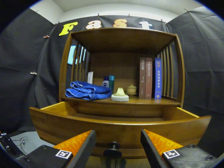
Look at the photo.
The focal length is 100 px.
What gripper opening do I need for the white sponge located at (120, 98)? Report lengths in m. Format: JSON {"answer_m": 0.064}
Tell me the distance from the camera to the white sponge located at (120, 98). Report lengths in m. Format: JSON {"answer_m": 0.375}
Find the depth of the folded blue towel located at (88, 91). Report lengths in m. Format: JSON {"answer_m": 0.402}
